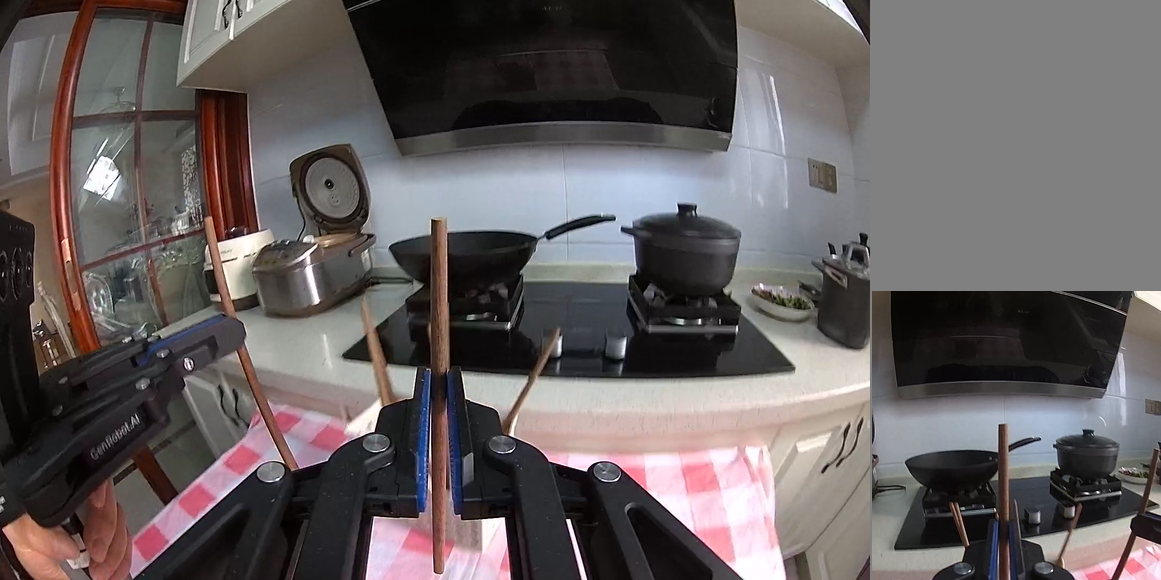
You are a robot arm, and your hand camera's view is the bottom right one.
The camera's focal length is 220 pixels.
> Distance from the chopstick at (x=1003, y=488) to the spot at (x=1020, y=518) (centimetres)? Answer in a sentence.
The distance from the spot at (x=1020, y=518) to the chopstick at (x=1003, y=488) is 47.1 centimetres.
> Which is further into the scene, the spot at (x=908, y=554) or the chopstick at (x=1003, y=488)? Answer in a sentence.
Of the spot at (x=908, y=554) and the chopstick at (x=1003, y=488), the one sitting further away is the spot at (x=908, y=554).
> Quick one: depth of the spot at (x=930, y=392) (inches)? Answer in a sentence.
Relative to the camera, the spot at (x=930, y=392) sits at a depth of 31.2 inches.
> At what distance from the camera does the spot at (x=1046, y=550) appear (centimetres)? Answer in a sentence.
Seen from the camera, the spot at (x=1046, y=550) lies at a depth of 41.6 centimetres.
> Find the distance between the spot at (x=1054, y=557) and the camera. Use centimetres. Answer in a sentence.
The camera is separated from the spot at (x=1054, y=557) by 40.1 centimetres.
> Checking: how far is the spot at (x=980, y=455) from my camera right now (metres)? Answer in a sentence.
From the lens, the spot at (x=980, y=455) is about 0.775 metres away.
